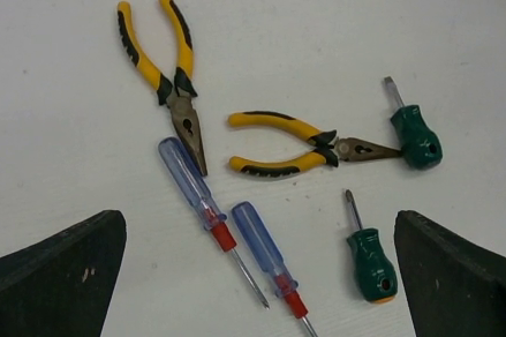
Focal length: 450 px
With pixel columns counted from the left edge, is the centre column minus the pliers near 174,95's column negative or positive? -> positive
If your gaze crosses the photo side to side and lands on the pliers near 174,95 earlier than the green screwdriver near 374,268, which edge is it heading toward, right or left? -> right
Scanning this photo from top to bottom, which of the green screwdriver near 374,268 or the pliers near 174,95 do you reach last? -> the green screwdriver
